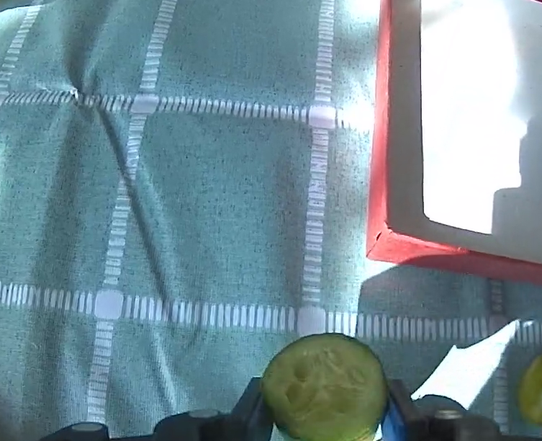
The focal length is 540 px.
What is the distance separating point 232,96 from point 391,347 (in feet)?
0.481

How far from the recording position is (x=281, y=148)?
10.16 inches

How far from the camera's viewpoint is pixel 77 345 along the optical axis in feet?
0.724

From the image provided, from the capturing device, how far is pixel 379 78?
9.77 inches

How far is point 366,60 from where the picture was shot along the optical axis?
285mm

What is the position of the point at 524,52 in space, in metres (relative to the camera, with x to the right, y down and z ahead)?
(0.152, -0.106, 0.293)

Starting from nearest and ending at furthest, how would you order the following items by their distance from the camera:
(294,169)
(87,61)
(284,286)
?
(284,286), (294,169), (87,61)

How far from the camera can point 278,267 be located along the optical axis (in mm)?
236

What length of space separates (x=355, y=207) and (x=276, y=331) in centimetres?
7.0

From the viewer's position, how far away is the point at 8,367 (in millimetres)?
213

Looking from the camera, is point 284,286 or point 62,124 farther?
point 62,124

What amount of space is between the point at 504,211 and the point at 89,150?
20.9 centimetres

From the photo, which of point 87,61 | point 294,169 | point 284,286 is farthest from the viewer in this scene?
point 87,61

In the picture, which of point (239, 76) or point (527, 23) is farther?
point (527, 23)

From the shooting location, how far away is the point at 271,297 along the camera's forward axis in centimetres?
23.0

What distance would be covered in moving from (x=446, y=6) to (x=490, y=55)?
0.140ft

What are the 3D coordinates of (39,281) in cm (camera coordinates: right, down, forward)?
(-10.6, 2.6, 22.8)

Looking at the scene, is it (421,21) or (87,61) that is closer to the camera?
(87,61)

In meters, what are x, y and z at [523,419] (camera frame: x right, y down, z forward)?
(0.115, 0.091, 0.215)

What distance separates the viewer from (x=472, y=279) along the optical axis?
0.787 ft

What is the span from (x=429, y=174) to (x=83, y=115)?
0.581 ft

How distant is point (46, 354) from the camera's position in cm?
21.7

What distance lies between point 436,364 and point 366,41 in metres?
0.180
